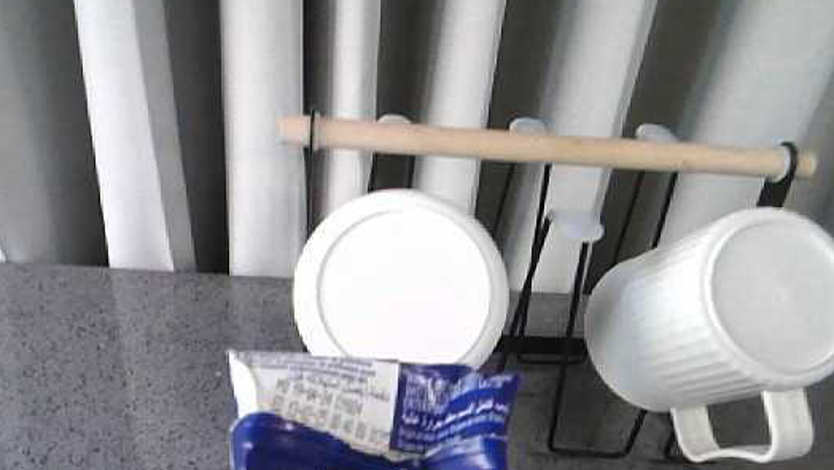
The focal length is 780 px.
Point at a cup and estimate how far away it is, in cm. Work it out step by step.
Pixel: (740, 309)
Opposite edges: (686, 237), (785, 458)
Size in pixels = sqrt((785 - 686)**2 + (458 - 237)**2) = 242 px
True size ~ 9.8 cm
Depth = focal length * true size / size in pixels = 780 * 9.8 / 242 = 31.6 cm
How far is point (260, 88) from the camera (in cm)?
45.9
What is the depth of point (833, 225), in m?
0.566
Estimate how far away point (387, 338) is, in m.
0.316
